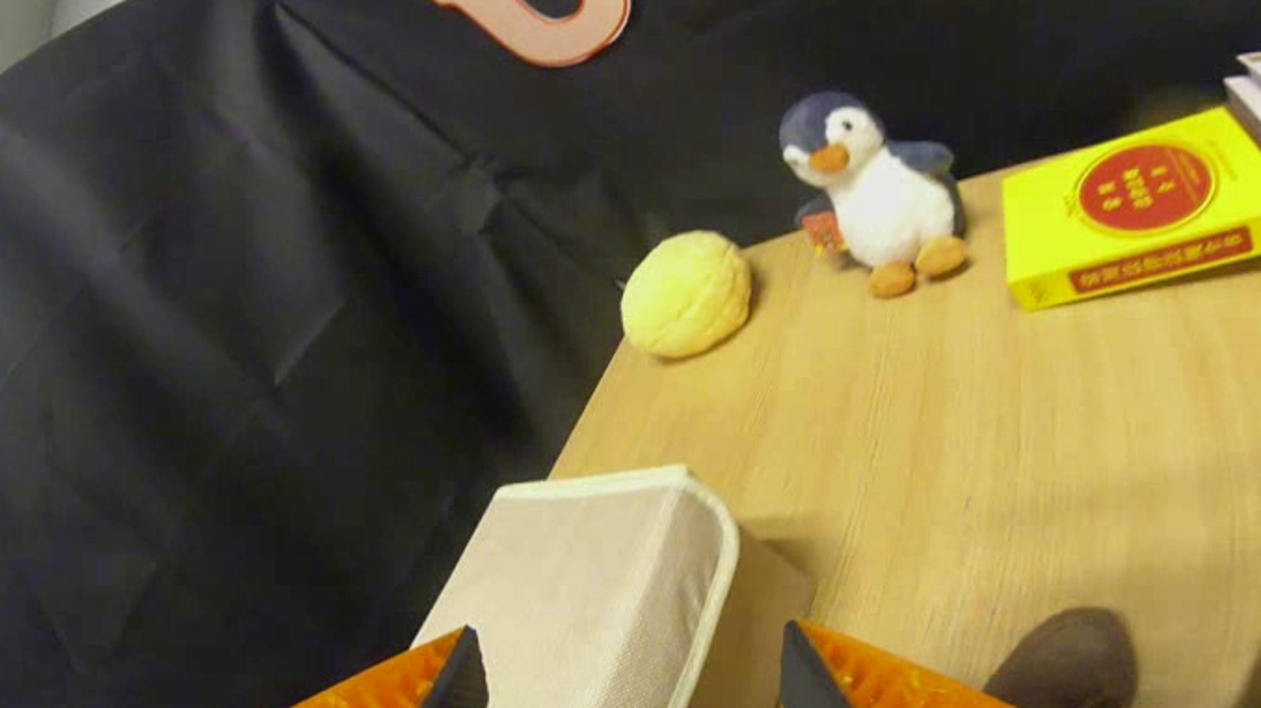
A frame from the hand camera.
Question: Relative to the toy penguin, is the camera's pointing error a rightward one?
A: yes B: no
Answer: B

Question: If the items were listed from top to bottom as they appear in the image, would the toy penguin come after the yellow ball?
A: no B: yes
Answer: A

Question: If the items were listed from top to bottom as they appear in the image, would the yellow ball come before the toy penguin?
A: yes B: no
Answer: B

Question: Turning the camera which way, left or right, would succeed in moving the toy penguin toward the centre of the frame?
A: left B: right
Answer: B

